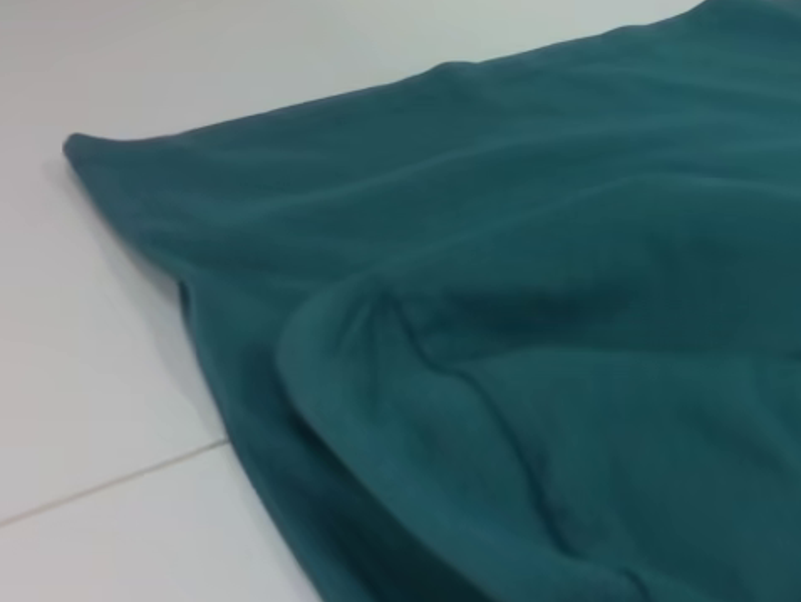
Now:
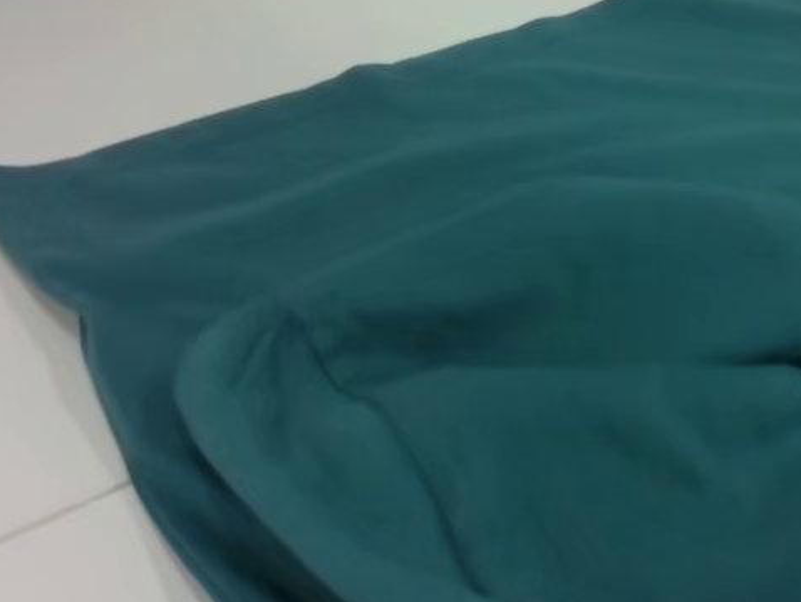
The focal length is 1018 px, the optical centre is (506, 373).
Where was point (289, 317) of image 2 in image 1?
[385, 293]
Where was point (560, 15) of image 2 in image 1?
[645, 24]
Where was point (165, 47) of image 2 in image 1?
[257, 37]
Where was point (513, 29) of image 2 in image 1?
[597, 35]
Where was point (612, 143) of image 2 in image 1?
[696, 147]
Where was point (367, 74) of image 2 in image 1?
[455, 71]
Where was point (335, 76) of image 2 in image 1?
[424, 72]
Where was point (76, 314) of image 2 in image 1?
[176, 281]
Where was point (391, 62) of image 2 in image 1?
[478, 61]
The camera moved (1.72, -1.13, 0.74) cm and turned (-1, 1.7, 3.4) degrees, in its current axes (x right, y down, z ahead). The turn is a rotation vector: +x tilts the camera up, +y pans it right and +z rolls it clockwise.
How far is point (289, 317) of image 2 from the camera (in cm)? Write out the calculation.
In image 1: (385, 293)
Lens distortion: small
Corrected for the turn = (385, 293) rotated by (1, -1.7, -3.4) degrees = (349, 283)
Parallax in x = 349 - 289 = 60 px
Pixels from centre = 349 - 506 = -157 px
Depth = (focal length * move right - pixels from centre * move ahead) / parallax = (1018 * 1.72 - (-157) * 0.74) / 60 = (1750.96 - (-116.18)) / 60 = 1867.14 / 60 = 31.1 cm
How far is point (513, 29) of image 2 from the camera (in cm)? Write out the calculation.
In image 1: (597, 35)
Lens distortion: small
Corrected for the turn = (597, 35) rotated by (1, -1.7, -3.4) degrees = (546, 12)
Parallax in x = 546 - 513 = 33 px
Pixels from centre = 546 - 506 = 40 px
Depth = (focal length * move right - pixels from centre * move ahead) / parallax = (1018 * 1.72 - 40 * 0.74) / 33 = (1750.96 - 29.6) / 33 = 1721.36 / 33 = 52.2 cm
